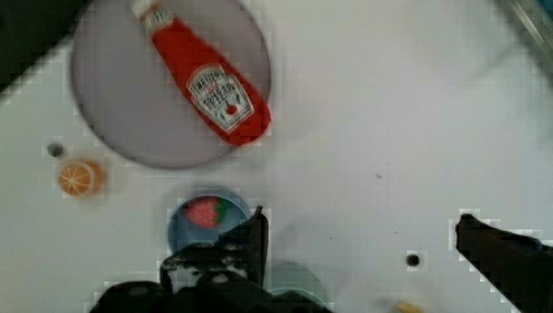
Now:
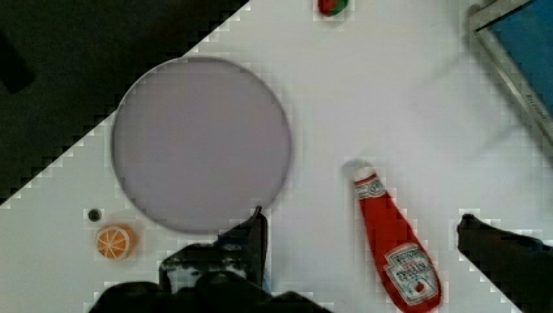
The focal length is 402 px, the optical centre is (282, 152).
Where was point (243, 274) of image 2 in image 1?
on the gripper
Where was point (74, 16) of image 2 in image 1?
hidden
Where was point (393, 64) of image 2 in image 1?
[420, 130]
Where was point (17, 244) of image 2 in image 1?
out of view
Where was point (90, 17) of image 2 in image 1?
hidden
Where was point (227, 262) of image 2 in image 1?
on the gripper
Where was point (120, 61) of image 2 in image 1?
hidden
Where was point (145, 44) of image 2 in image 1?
hidden
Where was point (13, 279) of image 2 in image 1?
out of view
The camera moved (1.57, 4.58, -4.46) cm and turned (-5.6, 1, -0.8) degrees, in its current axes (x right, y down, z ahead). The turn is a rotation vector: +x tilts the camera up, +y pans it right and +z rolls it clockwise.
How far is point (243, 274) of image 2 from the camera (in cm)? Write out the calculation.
Match in image 1: it moves with the camera, so can't triangulate
Depth by eye ≈ 10.8 cm
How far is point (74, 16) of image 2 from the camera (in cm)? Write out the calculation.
Match in image 1: hidden, so can't triangulate
Depth by eye ≈ 118.5 cm
